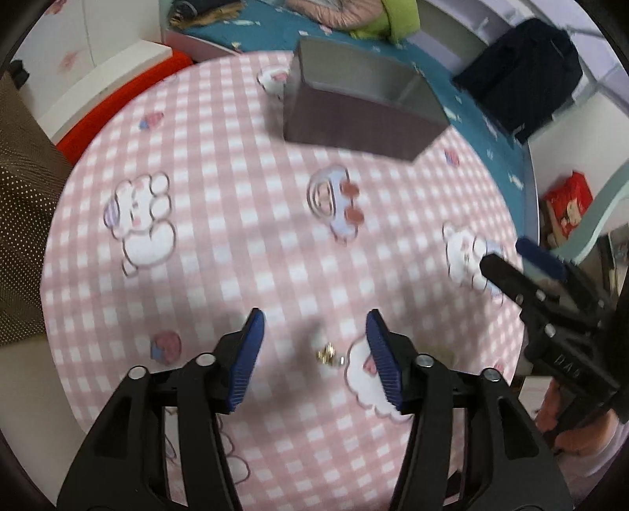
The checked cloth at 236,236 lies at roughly 0.163 metres from the camera.
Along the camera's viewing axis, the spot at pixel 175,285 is 0.142 metres out.
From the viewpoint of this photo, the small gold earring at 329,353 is 0.159 metres away.
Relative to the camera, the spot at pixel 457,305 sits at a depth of 0.203 metres.
